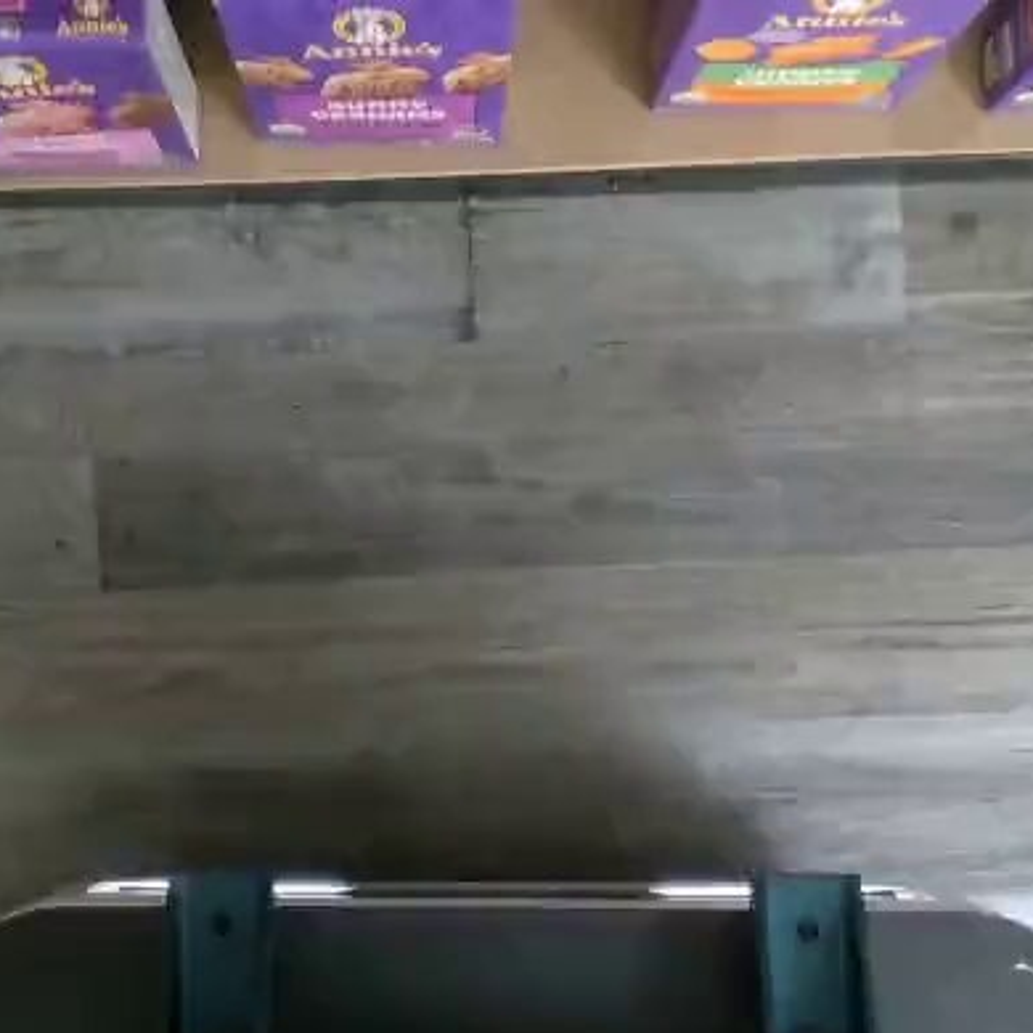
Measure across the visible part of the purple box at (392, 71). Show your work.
Physical span ≈ 13.6 cm
Opposite edges: (239, 71), (509, 71)
Span in the image = 509 − 239 = 270 px
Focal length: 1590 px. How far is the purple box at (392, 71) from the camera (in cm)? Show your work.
Depth = focal length × physical span / span in the image = 1590 × 13.6 / 270 = 80.1 cm
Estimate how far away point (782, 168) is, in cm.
97.6
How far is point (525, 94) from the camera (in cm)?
92.1
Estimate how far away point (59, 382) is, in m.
0.998
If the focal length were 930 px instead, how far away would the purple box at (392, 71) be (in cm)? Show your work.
Depth = focal length × physical span / span in the image = 930 × 13.6 / 270 = 46.8 cm
